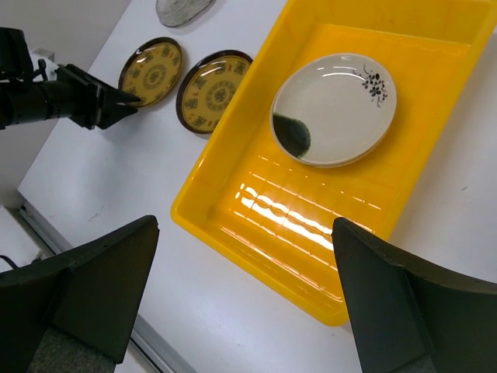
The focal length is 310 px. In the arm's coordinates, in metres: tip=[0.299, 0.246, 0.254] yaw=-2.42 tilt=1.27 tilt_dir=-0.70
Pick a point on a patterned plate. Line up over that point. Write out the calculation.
Patterned plate: at (207, 88)
Where the gripper would land: (336, 267)
Gap right in the picture ≈ -0.182 m
Gap up in the picture ≈ 0.293 m
Picture right, in the arm's axes = (cos(yaw), sin(yaw)) = (cos(-2.42), sin(-2.42)) = (-0.751, -0.661)
Picture up, in the arm's axes = (-sin(yaw), cos(yaw)) = (0.661, -0.751)
Move = gap right × picture right + gap up × picture up = -0.182 × (-0.751, -0.661) + 0.293 × (0.661, -0.751) = (0.330, -0.100) m
Target = tip + move = (0.299, 0.246) + (0.330, -0.100) = (0.629, 0.146) m
Length of the move = √(0.330² + (-0.100)²) = 0.345 m
Lined up before moving (within 0.02 m)? 0.345 ≥ 0.02, so no
